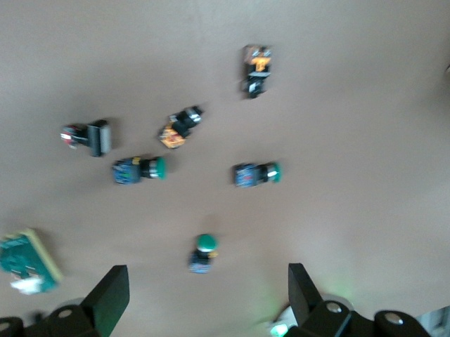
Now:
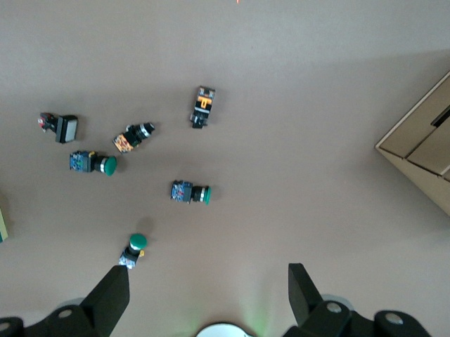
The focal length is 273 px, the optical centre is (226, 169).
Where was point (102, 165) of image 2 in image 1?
[152, 169]
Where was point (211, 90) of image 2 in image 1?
[266, 47]
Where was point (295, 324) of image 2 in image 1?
[376, 277]
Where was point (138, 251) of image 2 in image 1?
[209, 252]
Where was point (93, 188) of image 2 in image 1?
[145, 198]
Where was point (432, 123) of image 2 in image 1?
out of view
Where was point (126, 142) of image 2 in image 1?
[175, 135]
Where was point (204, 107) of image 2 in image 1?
[260, 70]
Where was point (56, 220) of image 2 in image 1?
[111, 244]
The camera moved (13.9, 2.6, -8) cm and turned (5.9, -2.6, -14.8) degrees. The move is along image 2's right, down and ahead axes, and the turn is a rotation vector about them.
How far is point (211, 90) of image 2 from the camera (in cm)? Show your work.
Match in image 1: (266, 47)
Lens distortion: small
With the camera's turn undone = (266, 47) rotated by (-5.9, 2.6, 14.8) degrees = (302, 93)
Shift in x = 302 − 211 = 91 px
Pixels from centre = 302 − 226 = 76 px
Depth = (focal length × move right − pixels from centre × move ahead) / shift = (273 × 13.9 − 76 × (-8)) / 91 = (3794.7 − (-608)) / 91 = 4402.7 / 91 = 48.4 cm
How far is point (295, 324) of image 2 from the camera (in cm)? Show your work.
Match in image 1: (376, 277)
Lens distortion: small
With the camera's turn undone = (376, 277) rotated by (-5.9, 2.6, 14.8) degrees = (362, 354)
Shift in x = 362 − 295 = 67 px
Pixels from centre = 362 − 226 = 136 px
Depth = (focal length × move right − pixels from centre × move ahead) / shift = (273 × 13.9 − 136 × (-8)) / 67 = (3794.7 − (-1088)) / 67 = 4882.7 / 67 = 72.9 cm
